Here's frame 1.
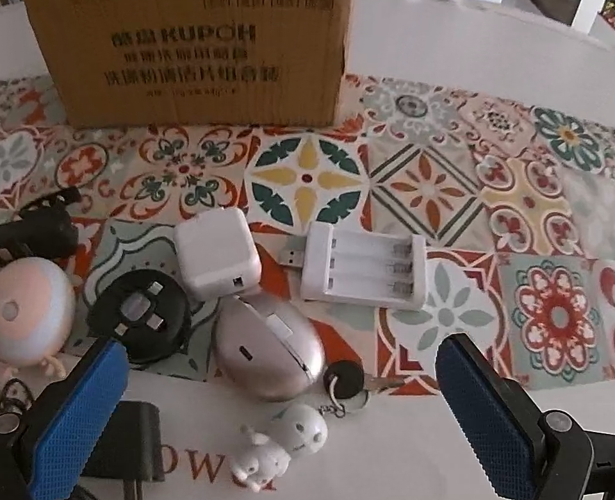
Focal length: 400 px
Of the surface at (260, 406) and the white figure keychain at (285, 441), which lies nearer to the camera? the white figure keychain at (285, 441)
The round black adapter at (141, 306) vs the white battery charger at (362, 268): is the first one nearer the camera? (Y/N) Y
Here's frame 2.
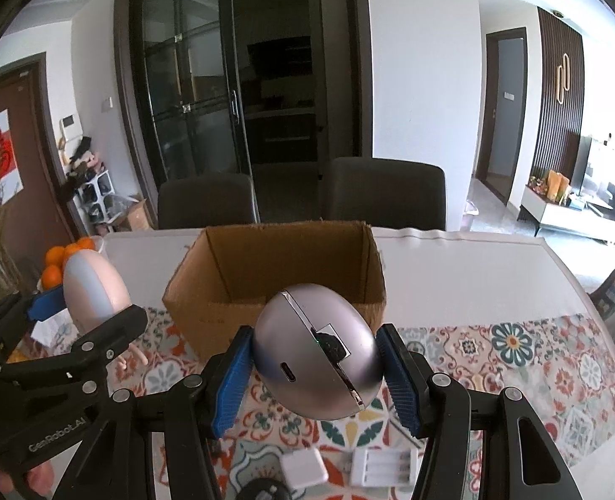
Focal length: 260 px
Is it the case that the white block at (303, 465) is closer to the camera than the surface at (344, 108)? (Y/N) Y
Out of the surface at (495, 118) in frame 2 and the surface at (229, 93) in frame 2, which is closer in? the surface at (229, 93) in frame 2
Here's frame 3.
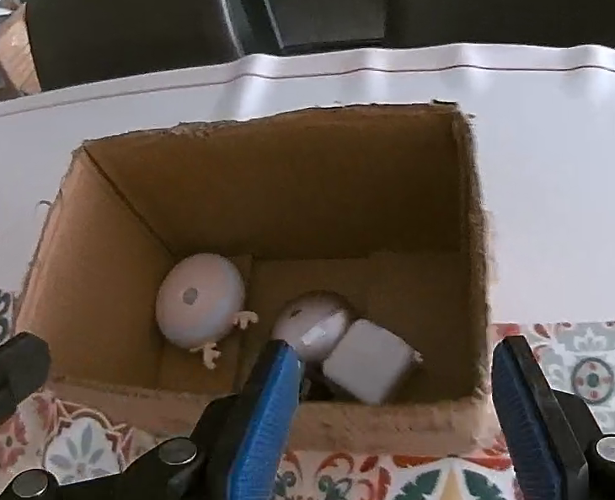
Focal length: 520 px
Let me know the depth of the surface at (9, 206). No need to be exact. 21 in
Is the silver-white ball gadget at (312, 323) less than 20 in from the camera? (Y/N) Y
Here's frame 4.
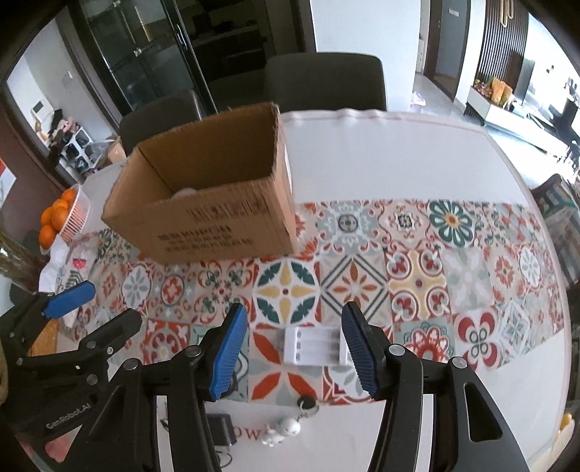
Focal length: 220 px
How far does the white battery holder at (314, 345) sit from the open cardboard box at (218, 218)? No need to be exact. 7 in
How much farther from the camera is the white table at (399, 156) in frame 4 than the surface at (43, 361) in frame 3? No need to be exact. 9 in
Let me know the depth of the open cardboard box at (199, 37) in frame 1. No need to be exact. 9 in
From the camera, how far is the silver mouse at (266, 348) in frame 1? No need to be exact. 7 in
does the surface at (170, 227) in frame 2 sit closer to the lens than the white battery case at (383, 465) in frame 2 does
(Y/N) N
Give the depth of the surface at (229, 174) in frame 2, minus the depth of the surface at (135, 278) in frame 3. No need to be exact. 13 in
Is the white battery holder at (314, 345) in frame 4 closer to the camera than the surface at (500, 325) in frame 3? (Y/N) Y
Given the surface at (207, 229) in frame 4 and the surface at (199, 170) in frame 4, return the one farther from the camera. the surface at (199, 170) in frame 4
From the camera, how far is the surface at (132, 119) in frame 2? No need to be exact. 50 in
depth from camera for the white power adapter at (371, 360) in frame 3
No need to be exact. 12 in
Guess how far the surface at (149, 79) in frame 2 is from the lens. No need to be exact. 47 in
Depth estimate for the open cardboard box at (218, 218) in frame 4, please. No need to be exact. 8 in
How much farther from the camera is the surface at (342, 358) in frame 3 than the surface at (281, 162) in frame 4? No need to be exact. 3 in
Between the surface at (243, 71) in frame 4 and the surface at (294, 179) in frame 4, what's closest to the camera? the surface at (294, 179) in frame 4
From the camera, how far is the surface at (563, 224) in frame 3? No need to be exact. 14 in
